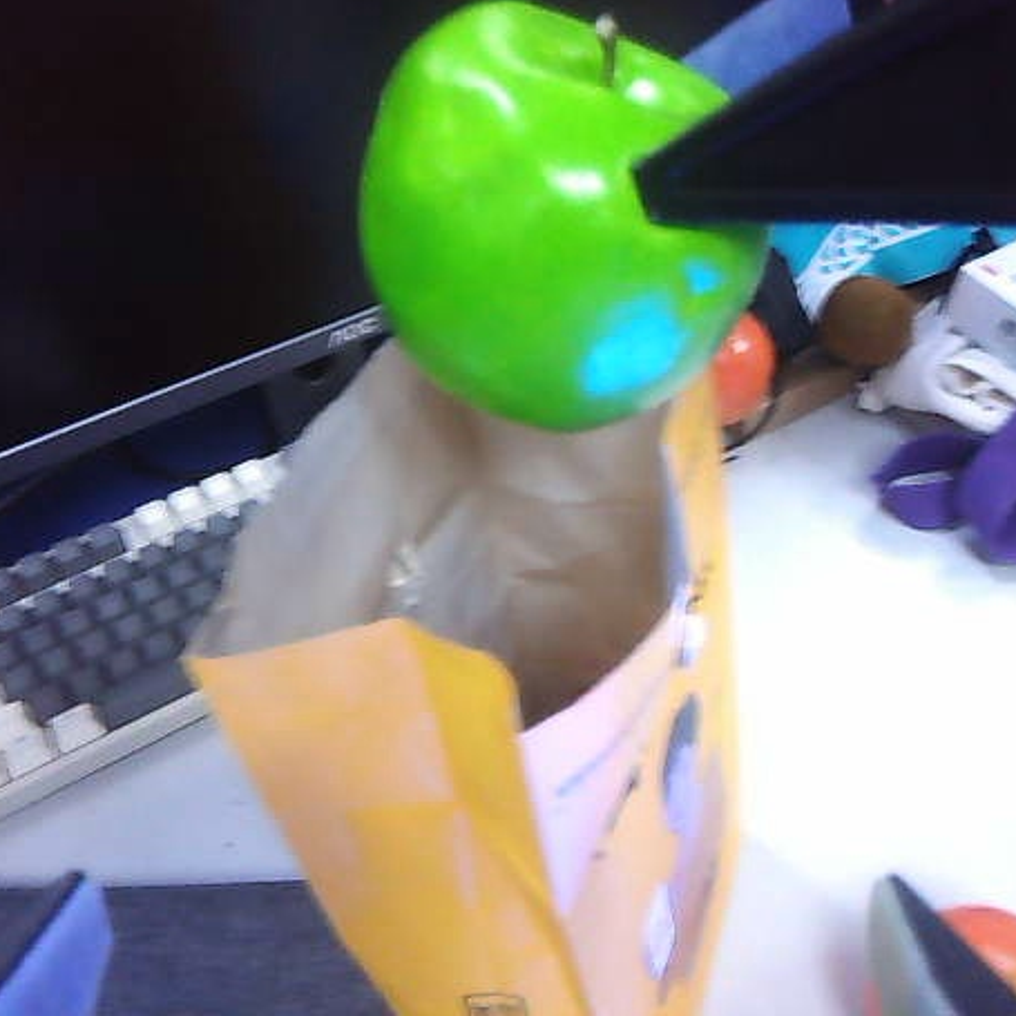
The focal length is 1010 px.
Estimate depth: the glossy bright green round apple.
Roughly 6.8 inches.

Could a parallel gripper set to 4.5 inches close around the glossy bright green round apple?
yep

how far away is the tall bright yellow paper bag from the camera in this shot
That's 10.0 inches.

